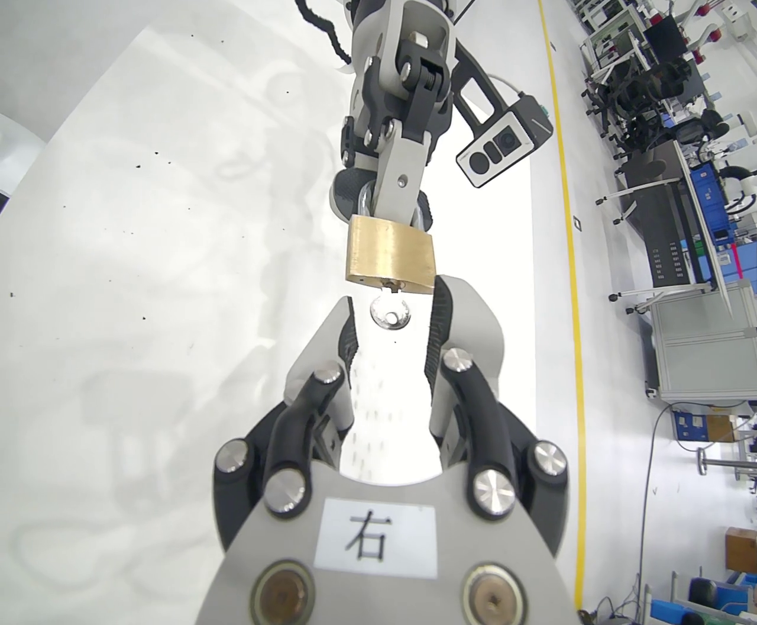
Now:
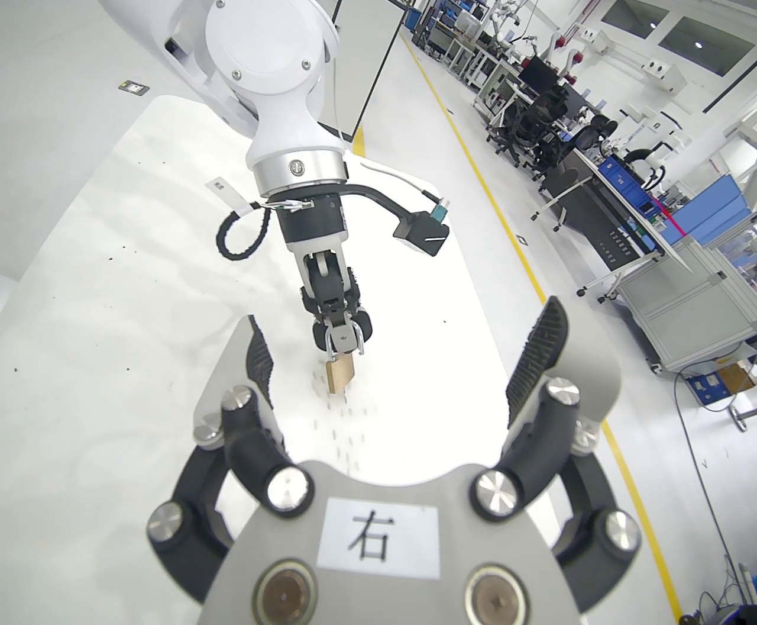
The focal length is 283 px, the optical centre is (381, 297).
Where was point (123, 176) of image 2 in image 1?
[168, 50]
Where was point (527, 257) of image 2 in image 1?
[575, 243]
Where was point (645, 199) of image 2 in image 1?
[724, 226]
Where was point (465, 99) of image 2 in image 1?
[574, 36]
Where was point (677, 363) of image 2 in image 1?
[673, 396]
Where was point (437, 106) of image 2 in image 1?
[540, 36]
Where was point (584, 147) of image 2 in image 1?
[684, 141]
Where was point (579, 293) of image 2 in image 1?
[611, 298]
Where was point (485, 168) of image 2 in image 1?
[567, 127]
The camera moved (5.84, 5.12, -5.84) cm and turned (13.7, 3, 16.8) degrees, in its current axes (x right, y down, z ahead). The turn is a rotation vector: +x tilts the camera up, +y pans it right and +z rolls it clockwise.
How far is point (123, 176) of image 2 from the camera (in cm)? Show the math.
In image 1: (168, 50)
Lens distortion: too large to triangulate
Depth ≈ 35.7 cm
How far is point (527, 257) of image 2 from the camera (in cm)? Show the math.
In image 1: (575, 243)
Lens distortion: small
With the camera's turn undone = (575, 243) rotated by (-13.7, -3, -16.8) degrees = (535, 263)
Parallax in x = 535 - 527 = 8 px, too small to triangulate
Depth ≈ 243.8 cm
